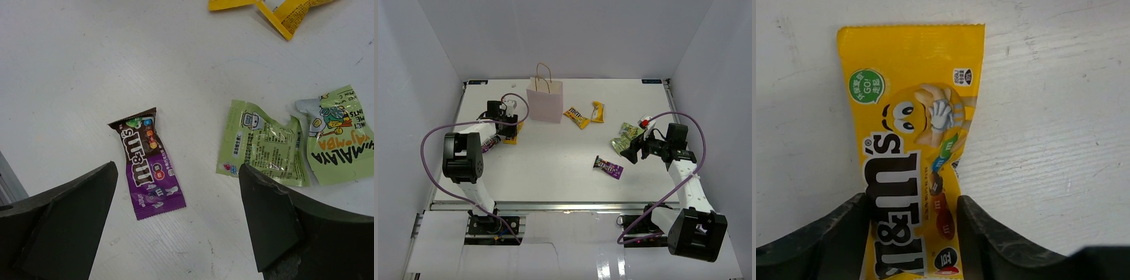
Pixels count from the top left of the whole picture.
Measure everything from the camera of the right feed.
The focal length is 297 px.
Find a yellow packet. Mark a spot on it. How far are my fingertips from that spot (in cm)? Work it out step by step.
Where the fingertips would meet: pixel (912, 201), depth ≈ 14.9 cm
Yellow packet: pixel (914, 98), depth ≈ 13.2 cm
Forward = object depth − fingertip depth = 13.2 − 14.9 = -1.7 cm
Right of the fingertips ≈ 0.1 cm
Down from the fingertips ≈ -4.8 cm
Total distance = √(forward² + right² + down²) = √((-1.7)² + 0.1² + (-4.8)²) = 5.1 cm
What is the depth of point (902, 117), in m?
0.133
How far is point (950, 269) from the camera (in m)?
0.144
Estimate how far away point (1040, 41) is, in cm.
14.6
